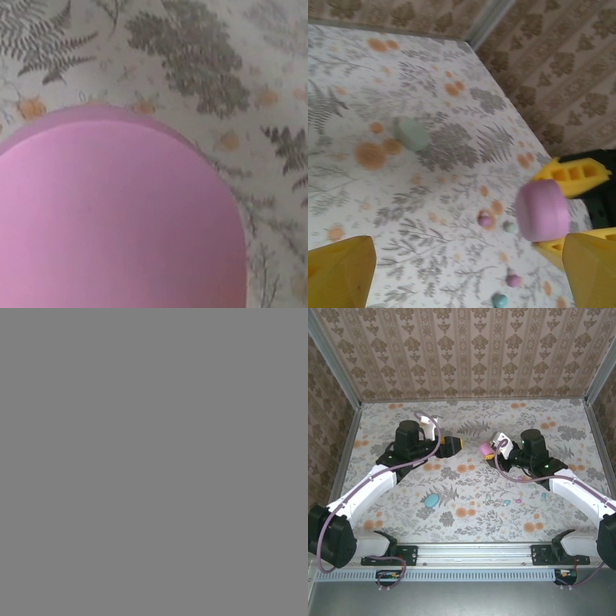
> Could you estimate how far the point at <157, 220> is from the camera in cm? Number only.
7.0
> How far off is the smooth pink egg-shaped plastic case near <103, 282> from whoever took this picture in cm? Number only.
7.0
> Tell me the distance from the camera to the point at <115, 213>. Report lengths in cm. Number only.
6.9
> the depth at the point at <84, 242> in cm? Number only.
6.9
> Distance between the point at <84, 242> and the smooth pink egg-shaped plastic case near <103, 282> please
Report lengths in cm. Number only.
0.6
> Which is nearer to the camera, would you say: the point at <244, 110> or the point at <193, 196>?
point at <193, 196>
